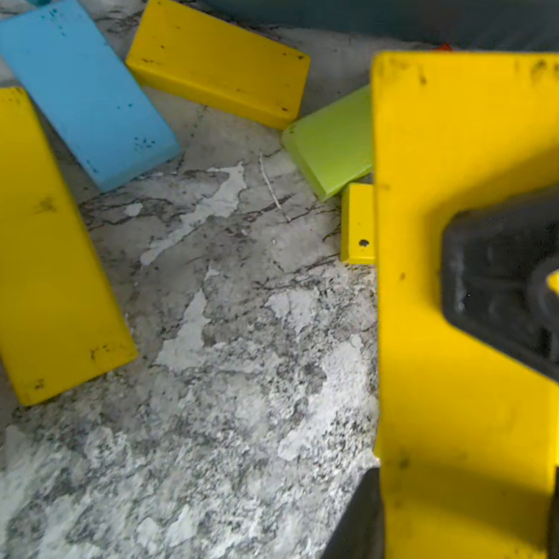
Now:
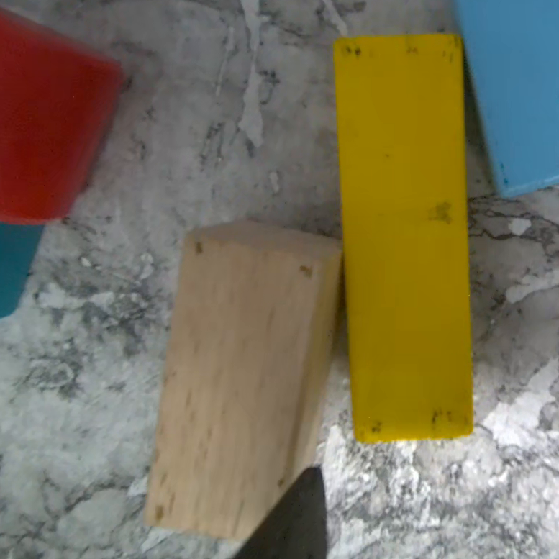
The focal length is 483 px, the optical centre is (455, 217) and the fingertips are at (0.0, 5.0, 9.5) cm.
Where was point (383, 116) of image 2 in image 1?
out of view
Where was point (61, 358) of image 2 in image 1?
out of view
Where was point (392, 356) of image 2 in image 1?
[35, 323]
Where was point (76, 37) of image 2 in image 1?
out of view
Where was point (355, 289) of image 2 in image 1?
out of view
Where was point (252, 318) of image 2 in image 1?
out of view
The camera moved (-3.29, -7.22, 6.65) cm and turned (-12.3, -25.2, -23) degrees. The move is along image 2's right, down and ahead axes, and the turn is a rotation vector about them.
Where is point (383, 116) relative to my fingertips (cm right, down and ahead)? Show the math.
Same point in image 1: out of view, so can't triangulate
Depth by eye ≈ 10.7 cm
Right of the camera = (x - centre x) · depth / focal length = (383 - 455) · 10.7 / 483 = -1.6 cm
Down from the camera = (y - centre y) · depth / focal length = (116 - 217) · 10.7 / 483 = -2.2 cm
Offset = (right, down, depth) - fingertips = (-1.6, -2.2, 10.7) - (0.0, 5.0, 9.5) = (-1.6, -7.2, 1.2) cm
Would the fingertips close on that exact spot? no
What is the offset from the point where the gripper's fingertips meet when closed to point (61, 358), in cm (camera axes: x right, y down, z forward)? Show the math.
Same point in image 1: out of view, so can't triangulate
Depth by eye ≈ 12.4 cm
Right of the camera ≈ -10.2 cm
Down from the camera ≈ 3.4 cm
Offset = (right, down, depth) - fingertips = (-10.2, 3.4, 12.4) - (0.0, 5.0, 9.5) = (-10.2, -1.6, 2.9) cm
Would the fingertips close on that exact spot? no
